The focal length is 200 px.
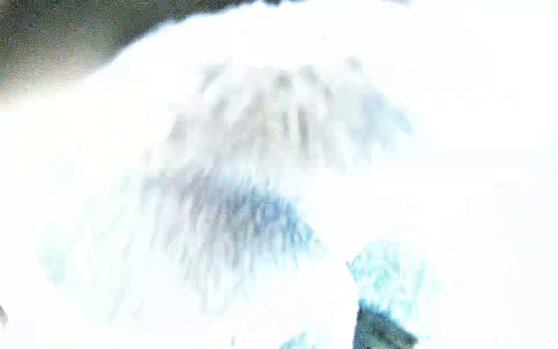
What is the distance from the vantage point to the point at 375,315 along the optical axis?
82 millimetres

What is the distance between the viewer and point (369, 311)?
0.274ft

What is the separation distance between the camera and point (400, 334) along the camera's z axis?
7.6 cm

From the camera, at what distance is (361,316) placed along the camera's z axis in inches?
3.20
